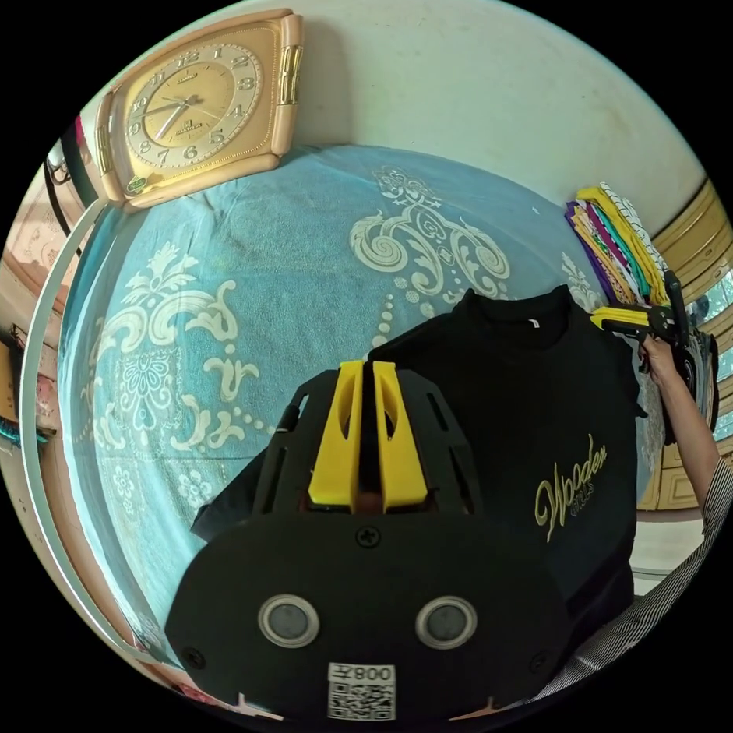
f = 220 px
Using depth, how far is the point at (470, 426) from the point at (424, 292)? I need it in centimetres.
19.2 cm
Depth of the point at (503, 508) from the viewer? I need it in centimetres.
22.2 cm
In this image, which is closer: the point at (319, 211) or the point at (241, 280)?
The point at (241, 280)
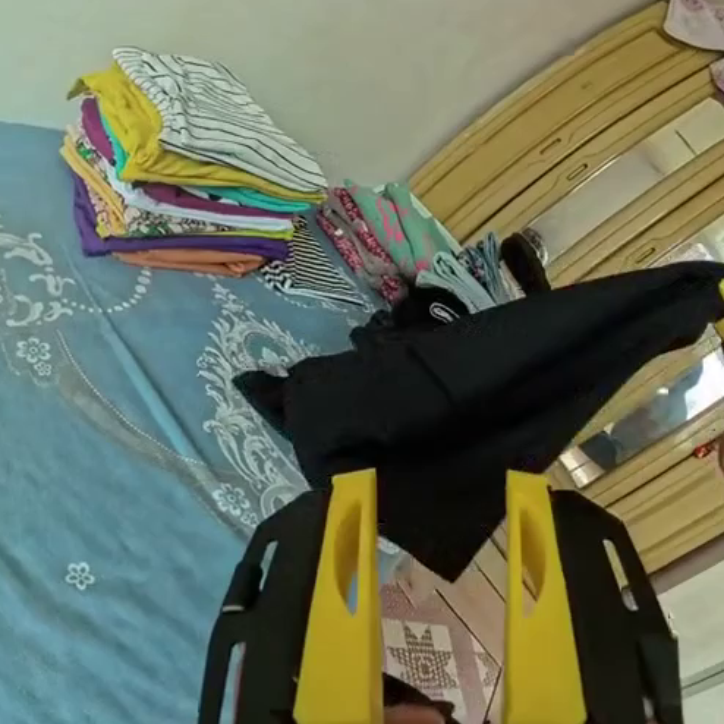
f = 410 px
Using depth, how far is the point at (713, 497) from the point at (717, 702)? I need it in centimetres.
104.5 cm
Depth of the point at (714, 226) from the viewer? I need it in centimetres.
131.4 cm
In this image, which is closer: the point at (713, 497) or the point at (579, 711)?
The point at (579, 711)
